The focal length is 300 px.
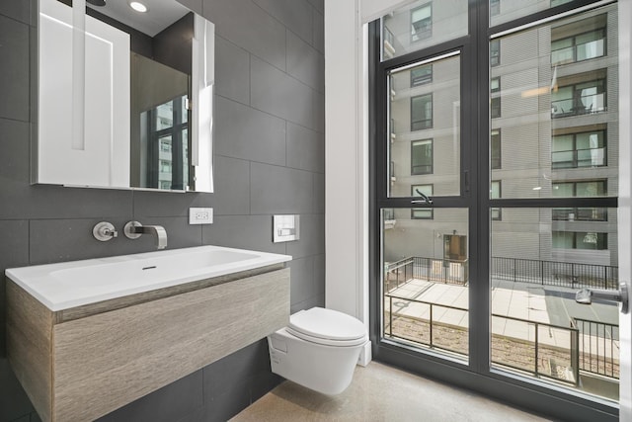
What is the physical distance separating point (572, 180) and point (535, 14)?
0.93 metres

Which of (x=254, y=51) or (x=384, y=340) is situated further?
(x=384, y=340)

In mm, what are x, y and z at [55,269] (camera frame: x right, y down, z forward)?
(-820, 184, 958)

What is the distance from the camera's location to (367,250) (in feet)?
7.18

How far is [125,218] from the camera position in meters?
1.21

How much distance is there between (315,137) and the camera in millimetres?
2213

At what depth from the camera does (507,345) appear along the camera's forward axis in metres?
1.79

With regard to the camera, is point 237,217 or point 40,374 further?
point 237,217

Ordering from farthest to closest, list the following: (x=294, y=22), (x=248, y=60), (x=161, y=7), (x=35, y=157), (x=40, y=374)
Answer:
(x=294, y=22) → (x=248, y=60) → (x=161, y=7) → (x=35, y=157) → (x=40, y=374)

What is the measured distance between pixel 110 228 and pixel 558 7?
2.41m

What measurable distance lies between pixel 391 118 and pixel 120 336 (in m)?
2.04

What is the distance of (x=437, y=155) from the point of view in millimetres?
2012

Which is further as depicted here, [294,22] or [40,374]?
[294,22]

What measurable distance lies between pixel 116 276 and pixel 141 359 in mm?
423

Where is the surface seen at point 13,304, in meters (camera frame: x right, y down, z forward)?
(-0.89, 0.28, 0.89)

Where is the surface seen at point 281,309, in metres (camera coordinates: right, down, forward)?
(-0.14, 0.40, 1.24)

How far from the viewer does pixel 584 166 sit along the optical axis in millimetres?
1568

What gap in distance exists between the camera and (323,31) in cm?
230

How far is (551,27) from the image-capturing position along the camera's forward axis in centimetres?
166

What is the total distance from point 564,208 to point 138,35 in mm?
2193

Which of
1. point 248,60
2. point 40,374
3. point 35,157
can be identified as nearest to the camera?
point 40,374

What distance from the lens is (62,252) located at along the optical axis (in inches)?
41.5

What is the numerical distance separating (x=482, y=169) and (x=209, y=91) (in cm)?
159
